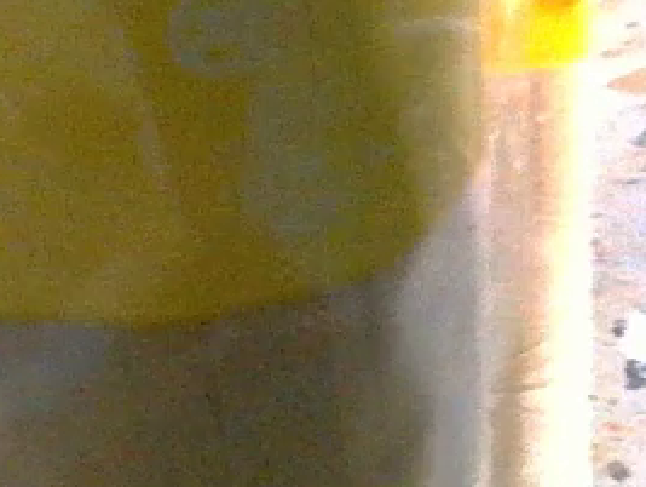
Point (x=506, y=393) or point (x=112, y=396), farther from camera?
Answer: Point (x=506, y=393).
What's the z-distance of point (x=37, y=400) from the camera?
Answer: 5.8 cm.
Distance from point (x=308, y=437) to point (x=112, y=396)?
Answer: 1.2 cm.
